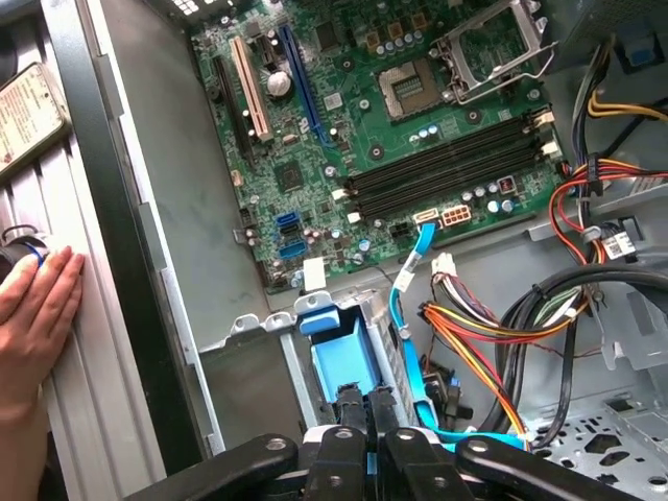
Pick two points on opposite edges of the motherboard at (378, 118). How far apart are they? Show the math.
Real size ≈ 24.8 cm
Edge pixels: (226, 156), (538, 79)
Apparent size = √((538 − 226)² + (156 − 79)²) = 321 px
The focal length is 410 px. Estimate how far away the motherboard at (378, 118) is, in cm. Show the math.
Depth = focal length × real size ÷ apparent size = 410 × 24.8 ÷ 321 = 31.7 cm
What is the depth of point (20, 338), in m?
0.357
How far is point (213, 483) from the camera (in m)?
0.089
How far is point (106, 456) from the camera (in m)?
0.389
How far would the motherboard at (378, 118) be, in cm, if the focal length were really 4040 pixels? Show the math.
Depth = focal length × real size ÷ apparent size = 4040 × 24.8 ÷ 321 = 312.1 cm
